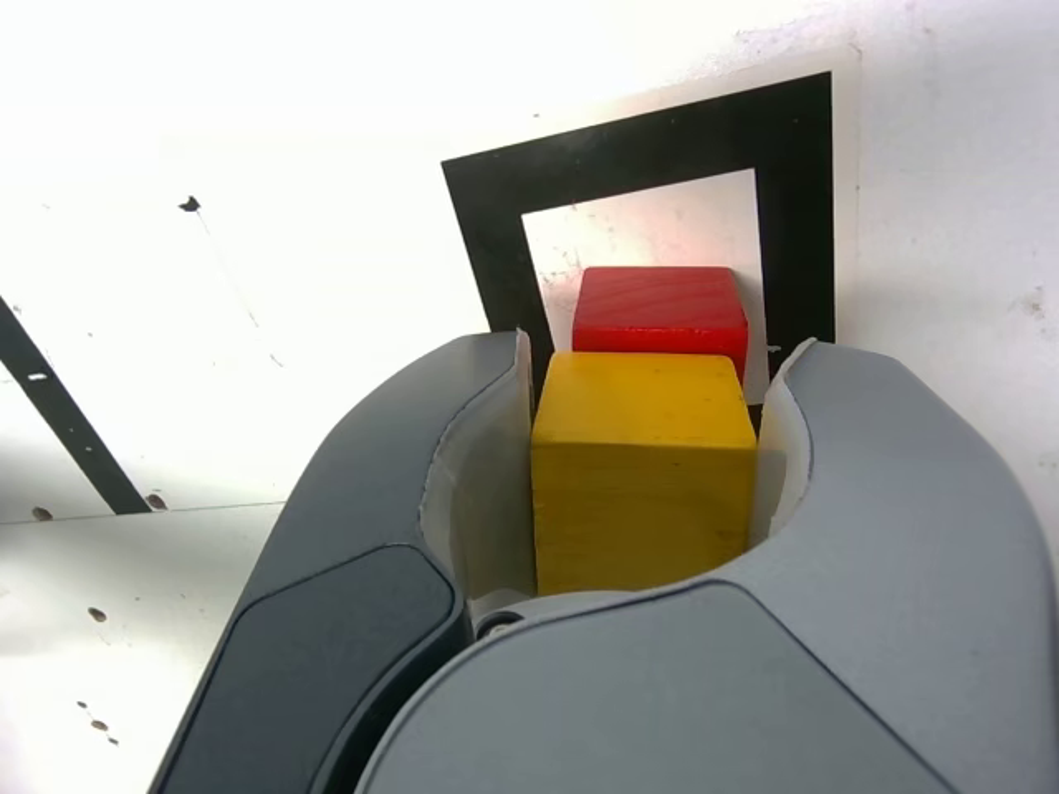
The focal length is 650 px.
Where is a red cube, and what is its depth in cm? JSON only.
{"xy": [659, 310], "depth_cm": 15.4}
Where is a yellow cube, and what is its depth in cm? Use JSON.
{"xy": [642, 472], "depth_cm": 11.2}
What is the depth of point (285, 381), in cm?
22.3
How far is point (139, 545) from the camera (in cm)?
28.6
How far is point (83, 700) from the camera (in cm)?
37.5
